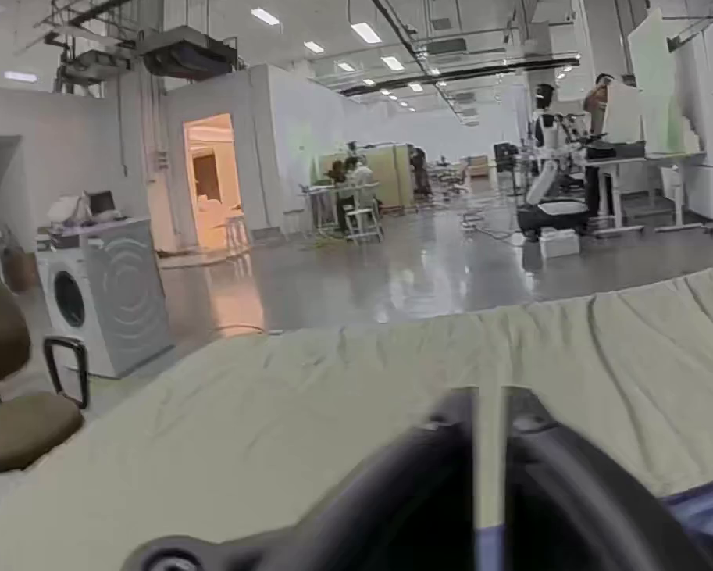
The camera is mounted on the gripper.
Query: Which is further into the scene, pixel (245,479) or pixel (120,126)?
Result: Pixel (120,126).
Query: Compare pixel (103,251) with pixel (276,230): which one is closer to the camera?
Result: Pixel (103,251).
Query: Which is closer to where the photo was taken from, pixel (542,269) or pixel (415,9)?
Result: Pixel (542,269).
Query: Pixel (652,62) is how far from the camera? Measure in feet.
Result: 10.8 ft.
